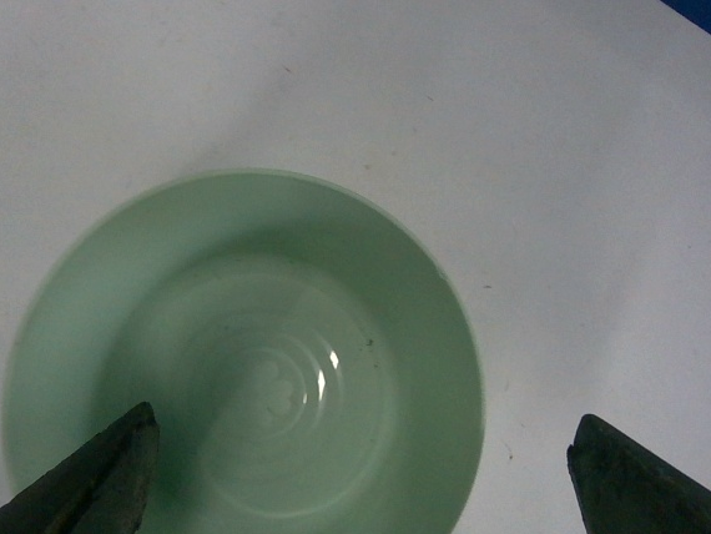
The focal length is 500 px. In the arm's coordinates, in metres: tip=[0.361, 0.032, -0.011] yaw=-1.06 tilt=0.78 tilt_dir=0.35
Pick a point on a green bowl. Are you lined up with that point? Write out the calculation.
Green bowl: at (293, 339)
Spot straight below the gripper: (321, 425)
Error right in the picture ≈ -0.010 m
Error up in the picture ≈ 0.027 m
Picture right, in the arm's axes = (cos(yaw), sin(yaw)) = (cos(-1.06), sin(-1.06)) = (0.489, -0.872)
Picture up, in the arm's axes = (-sin(yaw), cos(yaw)) = (0.872, 0.489)
Move = error right × picture right + error up × picture up = -0.010 × (0.489, -0.872) + 0.027 × (0.872, 0.489) = (0.019, 0.022) m
Goal = tip + move = (0.361, 0.032) + (0.019, 0.022) = (0.380, 0.054) m
Distance to move = √(0.019² + 0.022²) = 0.029 m
Lined up (within 0.02 m)? 0.029 ≥ 0.02, so no
